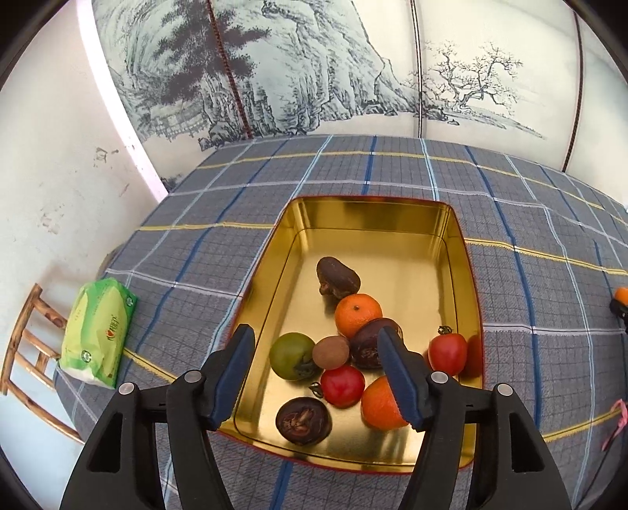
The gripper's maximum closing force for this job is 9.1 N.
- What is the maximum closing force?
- The maximum closing force is 9.1 N.
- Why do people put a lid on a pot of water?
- A lid traps heat so the water boils sooner.
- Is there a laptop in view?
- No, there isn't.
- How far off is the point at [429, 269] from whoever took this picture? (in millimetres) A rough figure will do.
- 228 millimeters
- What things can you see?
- Tray, fruit and vegetables, green packet, checked tablecloth, wooden chair, landscape painting, black gripper.
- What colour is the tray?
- The tray is gold.
